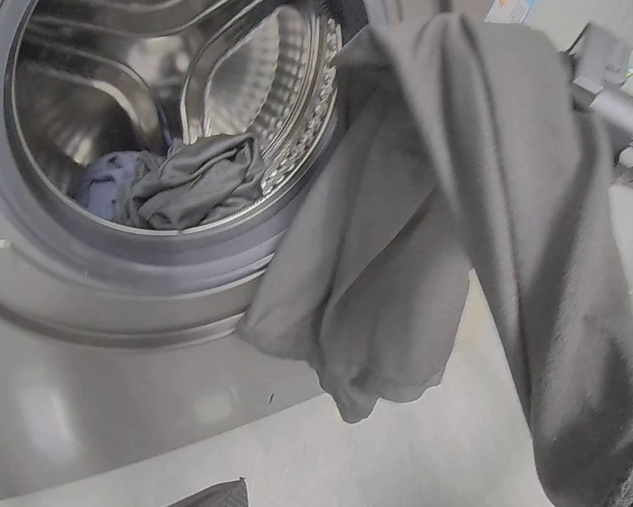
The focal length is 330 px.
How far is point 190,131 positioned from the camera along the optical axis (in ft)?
1.643

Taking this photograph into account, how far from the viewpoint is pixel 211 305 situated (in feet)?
1.109

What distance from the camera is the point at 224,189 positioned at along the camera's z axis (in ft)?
1.186

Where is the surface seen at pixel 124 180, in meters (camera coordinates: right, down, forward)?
(-0.228, -0.090, 0.380)

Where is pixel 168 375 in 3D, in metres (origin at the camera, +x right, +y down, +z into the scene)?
(-0.172, 0.130, 0.350)

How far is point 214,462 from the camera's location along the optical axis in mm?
440

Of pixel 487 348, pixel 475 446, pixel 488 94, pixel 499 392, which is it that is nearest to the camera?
pixel 488 94

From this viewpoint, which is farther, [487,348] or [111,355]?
[487,348]

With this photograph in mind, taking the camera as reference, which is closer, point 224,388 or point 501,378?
point 224,388

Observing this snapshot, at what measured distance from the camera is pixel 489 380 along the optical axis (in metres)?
0.781

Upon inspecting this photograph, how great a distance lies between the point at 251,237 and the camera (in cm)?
35.6

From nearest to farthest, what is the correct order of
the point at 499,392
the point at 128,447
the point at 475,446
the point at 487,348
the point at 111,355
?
the point at 111,355 → the point at 128,447 → the point at 475,446 → the point at 499,392 → the point at 487,348

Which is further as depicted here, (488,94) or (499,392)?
(499,392)

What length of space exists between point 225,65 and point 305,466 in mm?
633

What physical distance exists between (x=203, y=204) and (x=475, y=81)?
28.6 centimetres

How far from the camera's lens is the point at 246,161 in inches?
15.03

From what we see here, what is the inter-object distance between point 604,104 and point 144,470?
63.0 centimetres

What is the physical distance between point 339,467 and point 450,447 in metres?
0.254

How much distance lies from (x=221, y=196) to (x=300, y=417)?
40.9 cm

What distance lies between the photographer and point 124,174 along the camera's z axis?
38.5 cm

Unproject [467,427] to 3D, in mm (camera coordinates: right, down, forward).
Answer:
(327, 386, 612)

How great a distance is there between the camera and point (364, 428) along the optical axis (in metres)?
0.562

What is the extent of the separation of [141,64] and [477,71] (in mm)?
452
